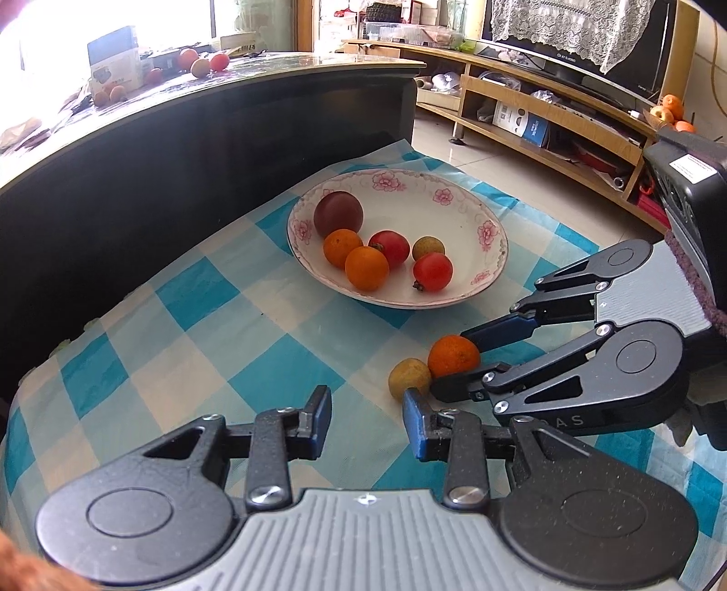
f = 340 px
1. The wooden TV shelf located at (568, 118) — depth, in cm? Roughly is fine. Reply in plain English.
The wooden TV shelf located at (568, 118) appears at a camera distance of 78 cm.
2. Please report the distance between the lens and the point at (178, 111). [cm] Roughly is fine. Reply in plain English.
In this image, the depth of the point at (178, 111) is roughly 21 cm.
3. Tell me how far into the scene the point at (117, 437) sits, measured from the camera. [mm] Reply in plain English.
The point at (117, 437) has a depth from the camera of 169 mm.
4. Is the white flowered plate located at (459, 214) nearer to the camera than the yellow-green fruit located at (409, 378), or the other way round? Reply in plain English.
The nearer to the camera, of the yellow-green fruit located at (409, 378) and the white flowered plate located at (459, 214), is the yellow-green fruit.
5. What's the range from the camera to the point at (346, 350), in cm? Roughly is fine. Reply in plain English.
The point at (346, 350) is at a depth of 23 cm.
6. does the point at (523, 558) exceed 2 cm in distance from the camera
yep
